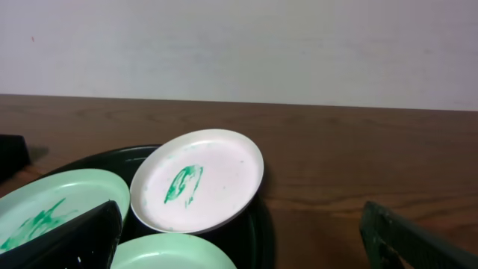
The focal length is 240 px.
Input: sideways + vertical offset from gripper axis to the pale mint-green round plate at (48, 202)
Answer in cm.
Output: 26.1 left, then 15.3 down
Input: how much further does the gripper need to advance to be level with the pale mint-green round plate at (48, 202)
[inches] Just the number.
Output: 7.4
